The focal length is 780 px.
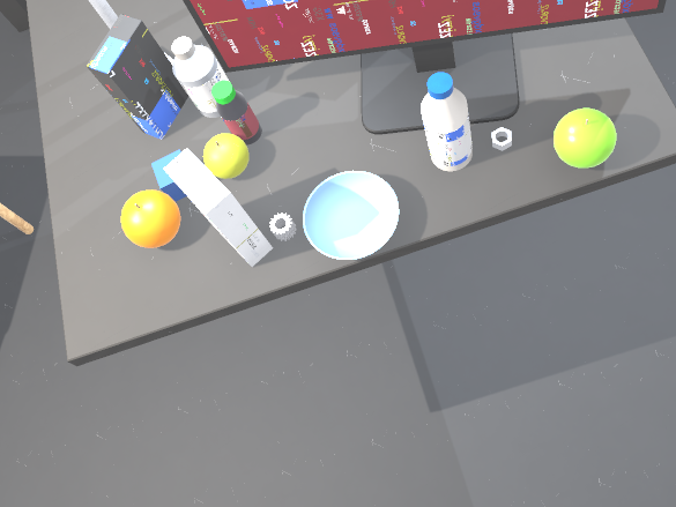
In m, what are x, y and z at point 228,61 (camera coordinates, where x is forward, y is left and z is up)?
(1.073, 0.152, 0.266)

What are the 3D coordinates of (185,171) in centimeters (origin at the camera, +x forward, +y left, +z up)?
(93.6, 18.5, 9.9)

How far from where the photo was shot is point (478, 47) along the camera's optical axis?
1108mm

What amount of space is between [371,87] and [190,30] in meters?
0.338

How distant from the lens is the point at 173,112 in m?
1.182

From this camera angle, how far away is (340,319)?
6.077ft

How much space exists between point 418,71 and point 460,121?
0.190 meters

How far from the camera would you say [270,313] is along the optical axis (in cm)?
189.6

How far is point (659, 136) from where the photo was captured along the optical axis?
1.009 m

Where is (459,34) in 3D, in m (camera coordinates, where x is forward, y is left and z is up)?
(1.019, -0.159, 0.288)

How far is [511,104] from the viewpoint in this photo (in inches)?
41.83

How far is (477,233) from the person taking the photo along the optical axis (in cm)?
185.9

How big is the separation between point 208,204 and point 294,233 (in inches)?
7.30

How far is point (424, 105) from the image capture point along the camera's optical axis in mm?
951

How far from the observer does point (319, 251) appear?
101.3 centimetres

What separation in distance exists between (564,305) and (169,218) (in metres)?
1.024

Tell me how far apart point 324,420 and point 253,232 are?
86.7 centimetres

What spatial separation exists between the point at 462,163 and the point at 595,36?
26.8 cm
